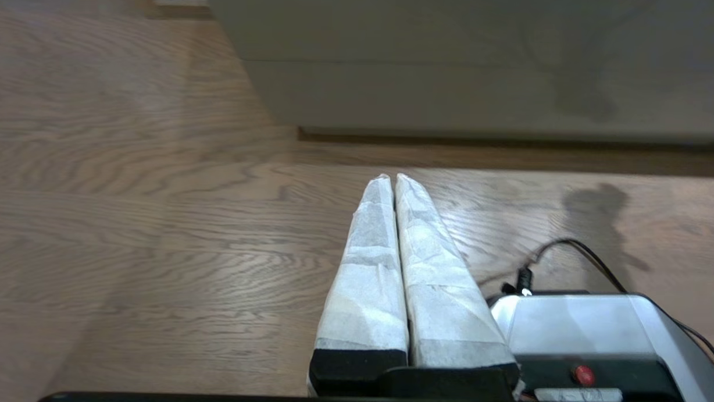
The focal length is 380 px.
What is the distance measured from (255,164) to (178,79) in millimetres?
334

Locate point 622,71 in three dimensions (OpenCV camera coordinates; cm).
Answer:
(44.1, -21.5, 63.2)

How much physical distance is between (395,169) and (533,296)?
0.423m

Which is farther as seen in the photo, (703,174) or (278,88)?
(703,174)

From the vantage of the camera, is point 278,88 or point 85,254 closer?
point 278,88

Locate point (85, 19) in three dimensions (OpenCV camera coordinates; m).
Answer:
(-0.763, -0.511, 1.086)

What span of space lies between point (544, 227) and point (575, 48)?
0.456m

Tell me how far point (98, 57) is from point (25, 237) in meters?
0.508

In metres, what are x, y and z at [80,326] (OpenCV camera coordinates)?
(-0.638, 0.290, 0.877)

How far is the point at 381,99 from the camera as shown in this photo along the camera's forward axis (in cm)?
75.4

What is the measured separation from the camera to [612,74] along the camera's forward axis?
25.38 inches

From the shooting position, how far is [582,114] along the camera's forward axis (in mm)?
778

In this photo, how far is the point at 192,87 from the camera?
102.7 cm

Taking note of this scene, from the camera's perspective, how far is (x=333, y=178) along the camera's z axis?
37.52 inches

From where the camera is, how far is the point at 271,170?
96.1cm

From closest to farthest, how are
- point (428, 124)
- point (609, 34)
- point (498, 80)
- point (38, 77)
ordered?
point (609, 34) → point (498, 80) → point (428, 124) → point (38, 77)

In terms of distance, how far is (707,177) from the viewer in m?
0.935

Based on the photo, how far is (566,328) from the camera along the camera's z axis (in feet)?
2.003

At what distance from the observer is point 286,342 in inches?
33.67

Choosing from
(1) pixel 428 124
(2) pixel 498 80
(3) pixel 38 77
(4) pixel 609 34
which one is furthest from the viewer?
(3) pixel 38 77

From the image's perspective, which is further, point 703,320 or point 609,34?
point 703,320

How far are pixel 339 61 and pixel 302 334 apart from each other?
583 mm

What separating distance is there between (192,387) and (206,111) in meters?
0.670
